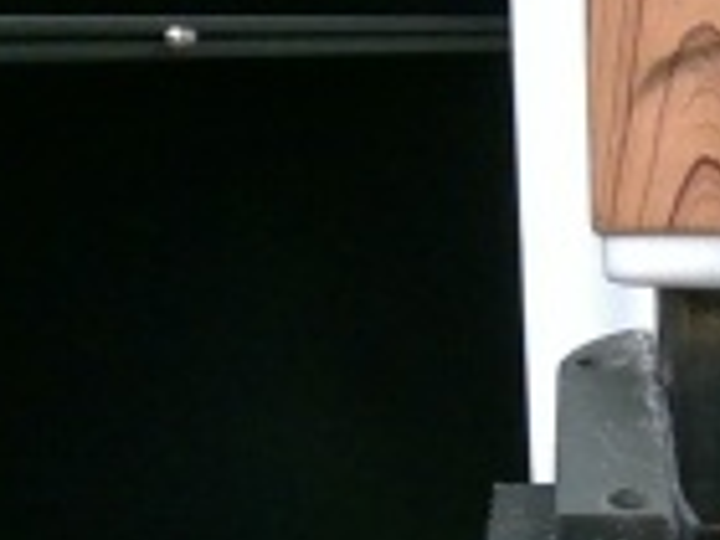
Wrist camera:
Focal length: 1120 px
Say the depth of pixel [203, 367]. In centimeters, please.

125.3 cm.

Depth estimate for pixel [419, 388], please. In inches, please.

53.3 in.

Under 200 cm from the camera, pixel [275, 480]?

Yes.

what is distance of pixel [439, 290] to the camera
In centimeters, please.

135.2 cm.

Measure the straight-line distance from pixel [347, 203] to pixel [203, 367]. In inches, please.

9.4 in.

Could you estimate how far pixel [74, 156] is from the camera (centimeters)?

118.4 cm.

